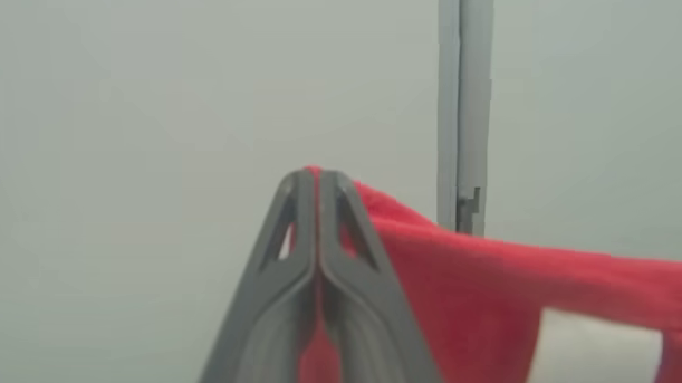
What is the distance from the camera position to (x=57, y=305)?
563 mm

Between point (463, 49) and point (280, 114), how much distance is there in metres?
0.245

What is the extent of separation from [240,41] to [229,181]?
15.2 cm

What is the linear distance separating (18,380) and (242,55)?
0.412 metres

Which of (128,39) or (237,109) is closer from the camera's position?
(128,39)

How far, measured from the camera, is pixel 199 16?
54.5 cm

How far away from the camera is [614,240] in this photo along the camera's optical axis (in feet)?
2.669

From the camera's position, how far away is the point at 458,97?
68.4cm

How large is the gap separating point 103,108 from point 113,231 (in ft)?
0.422

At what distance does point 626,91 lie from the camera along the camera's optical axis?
2.469 feet

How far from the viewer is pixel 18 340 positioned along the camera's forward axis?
556 millimetres

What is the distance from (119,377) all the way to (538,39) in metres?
0.638

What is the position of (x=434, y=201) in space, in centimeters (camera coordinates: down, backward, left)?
(1.3, -69.9, -11.7)

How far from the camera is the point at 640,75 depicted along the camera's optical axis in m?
0.753

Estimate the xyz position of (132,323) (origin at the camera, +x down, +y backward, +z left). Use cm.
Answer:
(14.3, -59.6, 22.7)

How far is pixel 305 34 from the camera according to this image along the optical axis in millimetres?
590

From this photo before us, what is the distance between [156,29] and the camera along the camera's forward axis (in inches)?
21.02

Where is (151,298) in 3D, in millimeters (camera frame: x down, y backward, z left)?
(117, -598, 207)

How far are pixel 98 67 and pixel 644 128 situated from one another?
0.719 metres
